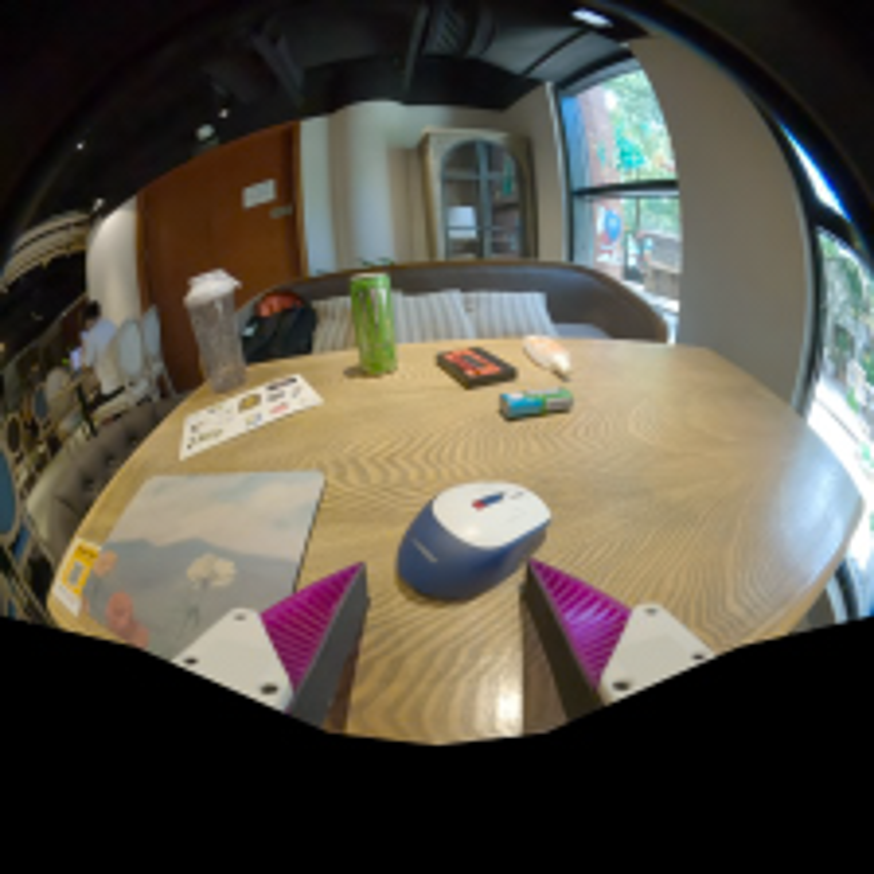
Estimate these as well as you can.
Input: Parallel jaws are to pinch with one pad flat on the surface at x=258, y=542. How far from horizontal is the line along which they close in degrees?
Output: 89°.
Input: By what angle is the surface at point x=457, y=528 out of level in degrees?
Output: 4°.
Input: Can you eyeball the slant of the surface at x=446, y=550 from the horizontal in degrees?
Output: 29°.
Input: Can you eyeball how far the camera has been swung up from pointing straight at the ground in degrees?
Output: 58°.
